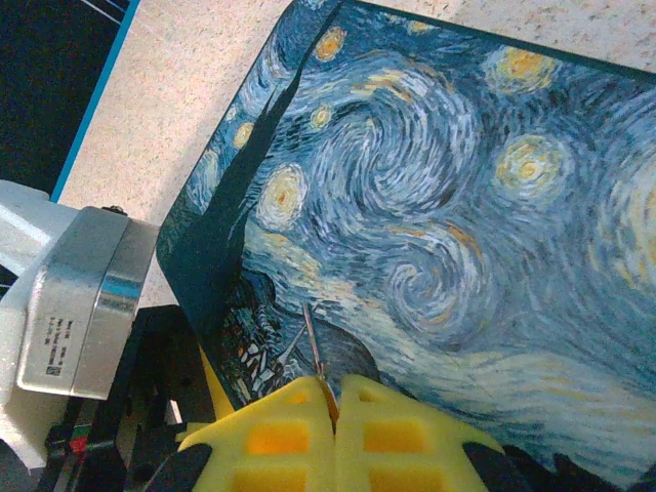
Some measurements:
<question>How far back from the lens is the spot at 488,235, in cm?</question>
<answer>Maybe 8.6 centimetres.</answer>
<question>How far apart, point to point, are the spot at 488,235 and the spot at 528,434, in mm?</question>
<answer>The distance is about 39 millimetres.</answer>
